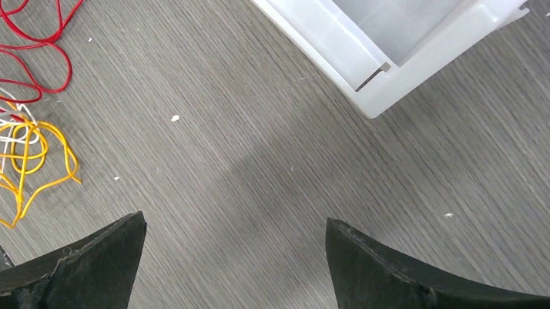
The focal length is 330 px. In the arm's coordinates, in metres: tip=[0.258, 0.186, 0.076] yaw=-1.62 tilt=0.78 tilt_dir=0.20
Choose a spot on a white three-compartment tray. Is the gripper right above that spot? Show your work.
White three-compartment tray: at (370, 45)
Where the gripper would land: (259, 199)
Error right in the picture ~ 0.057 m
Error up in the picture ~ 0.078 m
Picture right, in the arm's axes = (cos(yaw), sin(yaw)) = (cos(-1.62), sin(-1.62)) = (-0.049, -0.999)
Picture up, in the arm's axes = (-sin(yaw), cos(yaw)) = (0.999, -0.049)
Move = error right * picture right + error up * picture up = 0.057 * (-0.049, -0.999) + 0.078 * (0.999, -0.049) = (0.075, -0.061) m
Target = tip + move = (0.258, 0.186) + (0.075, -0.061) = (0.333, 0.125) m
Distance to move = sqrt(0.075**2 + (-0.061)**2) = 0.097 m
Lined up (within 0.02 m)? 0.097 >= 0.02, so no
